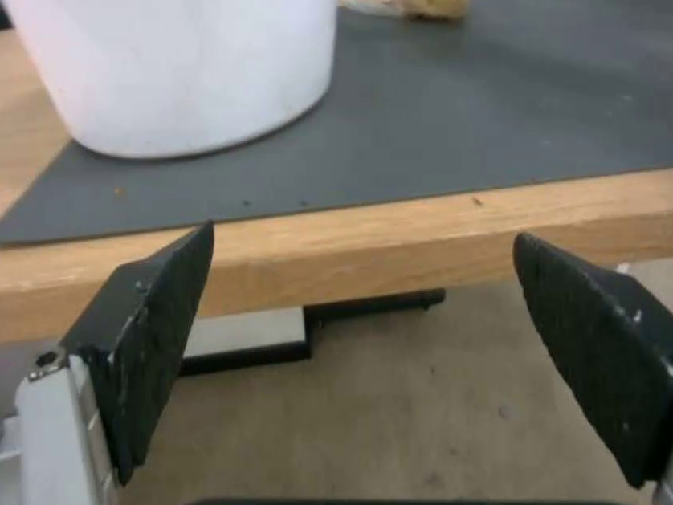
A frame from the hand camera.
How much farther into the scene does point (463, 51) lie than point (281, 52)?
The gap is 11.2 cm.

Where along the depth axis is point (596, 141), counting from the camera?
That's 22.4 cm.

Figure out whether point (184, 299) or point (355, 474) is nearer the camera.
Going with point (184, 299).

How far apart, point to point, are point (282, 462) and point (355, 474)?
About 18.1 cm.

